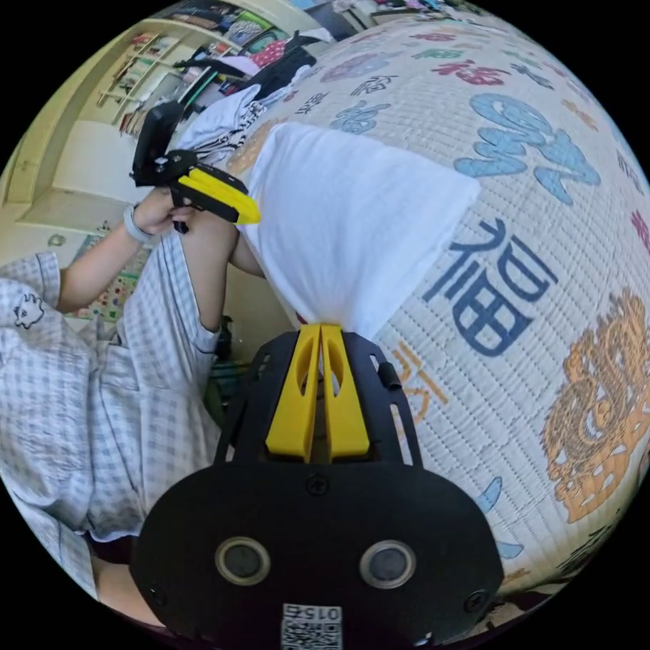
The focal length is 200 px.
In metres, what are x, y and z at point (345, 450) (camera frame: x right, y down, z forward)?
(0.007, 0.041, 0.057)

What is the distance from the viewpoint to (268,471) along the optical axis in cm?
4.5

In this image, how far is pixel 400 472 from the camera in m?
0.045

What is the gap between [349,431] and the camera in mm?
63

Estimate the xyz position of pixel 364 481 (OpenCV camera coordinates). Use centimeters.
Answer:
(1.1, 4.2, 4.4)

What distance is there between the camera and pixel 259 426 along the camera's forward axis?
6.3 centimetres

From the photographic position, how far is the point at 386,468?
46mm

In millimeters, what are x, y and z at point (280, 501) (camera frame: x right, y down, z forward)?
(-11, 45, 38)

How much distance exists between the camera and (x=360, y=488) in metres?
0.042

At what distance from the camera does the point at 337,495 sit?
0.041 m

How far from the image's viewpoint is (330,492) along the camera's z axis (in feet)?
0.135

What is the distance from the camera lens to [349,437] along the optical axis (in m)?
0.061
